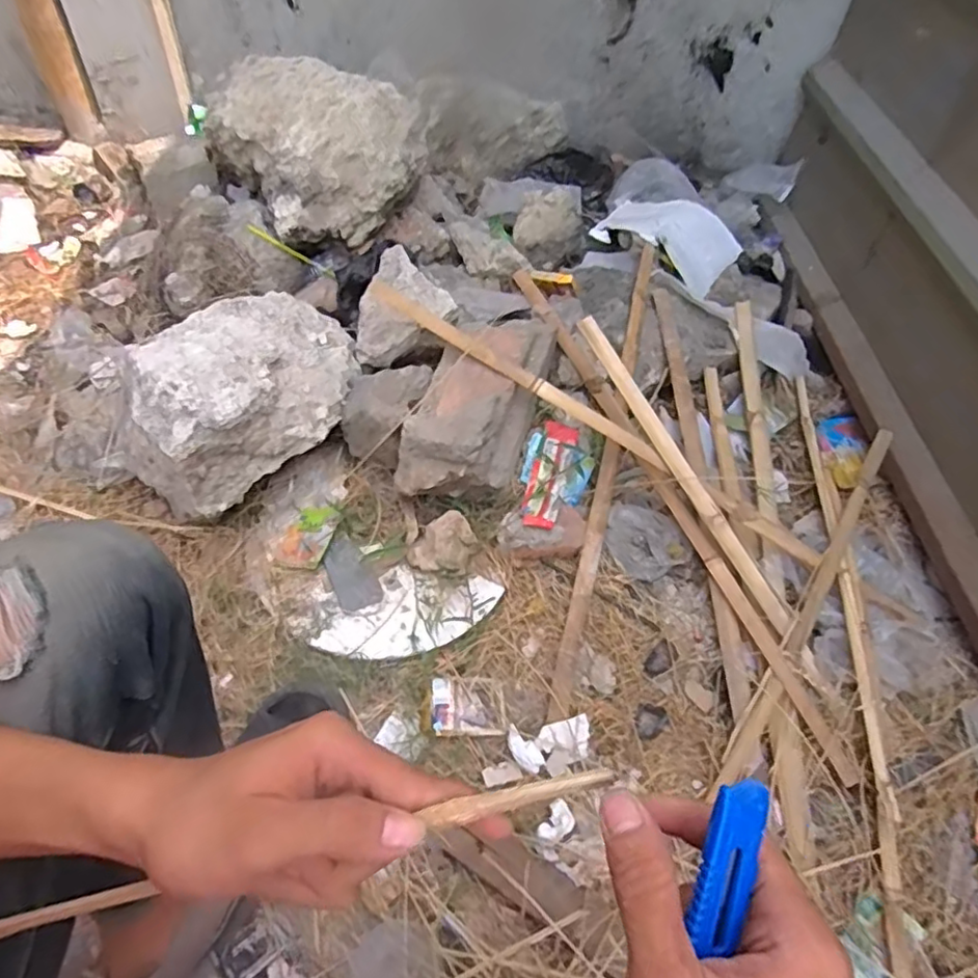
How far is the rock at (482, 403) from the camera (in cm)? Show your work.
Edge pixels: (506, 322), (452, 493)
Actual span ≈ 26.7 cm
Span in pixels = sqrt((506 - 452)^2 + (493 - 322)^2) = 179 px
Focal length ≈ 640 px
Depth = focal length * actual span / span in pixels = 640 * 26.7 / 179 = 95.5 cm
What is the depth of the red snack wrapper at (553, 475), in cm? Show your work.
Edge pixels: (560, 422), (530, 527)
Actual span ≈ 16.7 cm
Span in pixels = sqrt((560 - 530)^2 + (527 - 422)^2) = 109 px
Depth = focal length * actual span / span in pixels = 640 * 16.7 / 109 = 98.1 cm
